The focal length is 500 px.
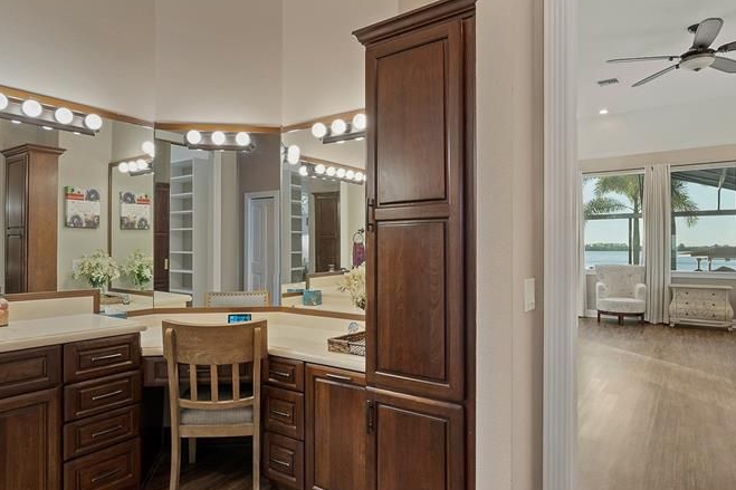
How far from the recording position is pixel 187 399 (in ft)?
8.71

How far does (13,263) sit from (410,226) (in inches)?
89.3

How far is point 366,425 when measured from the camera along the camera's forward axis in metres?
2.15

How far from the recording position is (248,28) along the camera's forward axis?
3.39 meters

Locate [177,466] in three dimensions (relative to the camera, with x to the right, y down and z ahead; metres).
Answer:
(-1.00, 1.16, 2.56)

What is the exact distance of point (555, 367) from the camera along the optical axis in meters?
1.92

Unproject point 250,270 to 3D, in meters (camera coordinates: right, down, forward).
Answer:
(-0.82, 0.18, 3.43)

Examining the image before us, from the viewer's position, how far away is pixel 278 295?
11.1 feet

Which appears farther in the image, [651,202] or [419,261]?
[651,202]

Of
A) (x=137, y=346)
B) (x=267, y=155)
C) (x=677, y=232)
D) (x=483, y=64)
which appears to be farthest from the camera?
(x=677, y=232)

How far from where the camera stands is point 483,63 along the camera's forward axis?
6.07 ft

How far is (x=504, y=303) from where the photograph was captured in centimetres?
179

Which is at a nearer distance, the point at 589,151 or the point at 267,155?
the point at 267,155

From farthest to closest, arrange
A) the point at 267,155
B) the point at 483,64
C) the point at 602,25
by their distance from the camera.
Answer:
the point at 602,25
the point at 267,155
the point at 483,64

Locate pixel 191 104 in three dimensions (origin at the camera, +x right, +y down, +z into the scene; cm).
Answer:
(-121, -96, 335)

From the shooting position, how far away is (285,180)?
3.37 m

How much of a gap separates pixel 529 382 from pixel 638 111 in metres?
8.13

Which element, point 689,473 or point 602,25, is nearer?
point 689,473

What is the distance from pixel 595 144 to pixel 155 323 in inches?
322

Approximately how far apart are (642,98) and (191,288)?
24.2ft

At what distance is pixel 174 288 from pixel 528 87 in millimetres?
2539

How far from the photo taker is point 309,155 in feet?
10.8

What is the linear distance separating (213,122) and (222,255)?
36.2 inches
